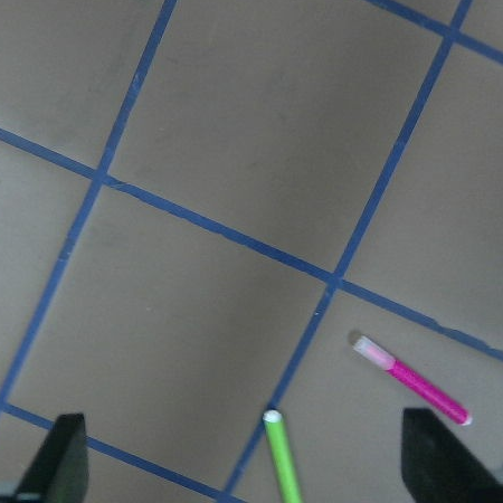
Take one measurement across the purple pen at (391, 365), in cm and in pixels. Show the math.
Real span ≈ 14.6 cm
Endpoints: (349, 334), (470, 422)
Span in pixels = √((470 − 349)² + (422 − 334)²) = 150 px
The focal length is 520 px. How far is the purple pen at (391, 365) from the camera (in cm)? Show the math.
Depth = focal length × real span / span in pixels = 520 × 14.6 / 150 = 50.6 cm
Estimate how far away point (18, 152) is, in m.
0.468
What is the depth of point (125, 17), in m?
0.452
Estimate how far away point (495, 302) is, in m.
0.488
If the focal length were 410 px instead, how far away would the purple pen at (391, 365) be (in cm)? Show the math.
Depth = focal length × real span / span in pixels = 410 × 14.6 / 150 = 39.9 cm
